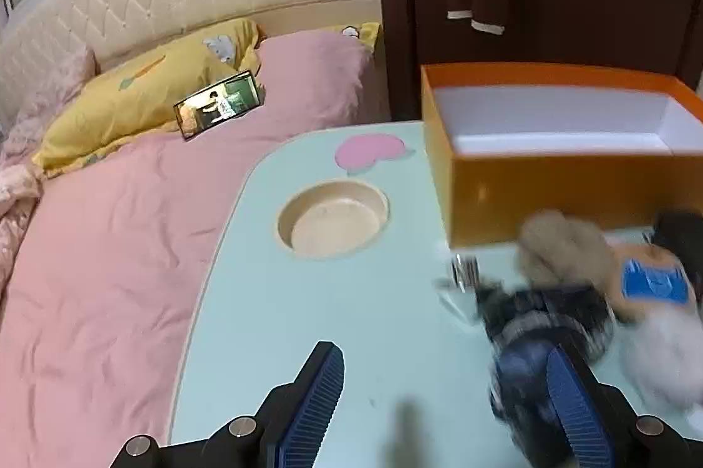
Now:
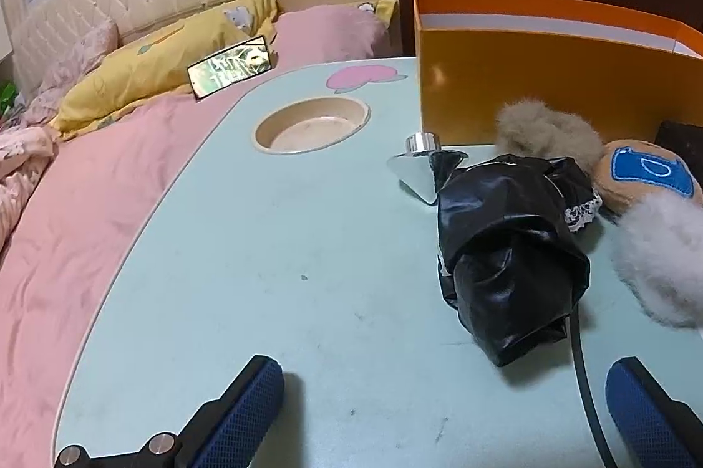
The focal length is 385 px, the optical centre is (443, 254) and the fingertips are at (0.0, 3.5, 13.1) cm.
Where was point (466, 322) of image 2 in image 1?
[520, 448]
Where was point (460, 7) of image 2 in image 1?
[468, 79]
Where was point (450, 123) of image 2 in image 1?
[473, 231]
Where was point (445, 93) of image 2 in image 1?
[471, 210]
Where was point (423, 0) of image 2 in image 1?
[434, 76]
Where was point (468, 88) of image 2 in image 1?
[493, 205]
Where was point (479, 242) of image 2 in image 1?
[530, 399]
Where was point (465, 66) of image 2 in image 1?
[491, 188]
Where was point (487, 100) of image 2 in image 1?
[510, 212]
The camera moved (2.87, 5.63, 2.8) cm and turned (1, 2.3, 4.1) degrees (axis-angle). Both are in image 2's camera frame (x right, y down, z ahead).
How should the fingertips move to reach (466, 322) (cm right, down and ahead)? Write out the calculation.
Match in image 1: (520, 448)
Lens distortion: too large to triangulate
Estimated depth ≈ 11.3 cm
Right of the camera = (x − centre x) × depth ÷ focal length = (466 − 443) × 11.3 ÷ 385 = 0.7 cm
Down from the camera = (y − centre y) × depth ÷ focal length = (322 − 254) × 11.3 ÷ 385 = 2.0 cm
Offset = (right, down, depth) − fingertips = (0.7, 2.0, 11.3) − (0.0, 3.5, 13.1) = (0.7, -1.5, -1.8) cm
Would the fingertips close on that exact spot? no
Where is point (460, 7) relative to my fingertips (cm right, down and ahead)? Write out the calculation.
Match in image 1: (468, 79)
Lens distortion: too large to triangulate
Estimated depth ≈ 24.5 cm
Right of the camera ≈ 1.2 cm
Down from the camera ≈ -18.5 cm
Offset = (right, down, depth) − fingertips = (1.2, -18.5, 24.5) − (0.0, 3.5, 13.1) = (1.2, -22.0, 11.4) cm
Would the fingertips close on that exact spot? no
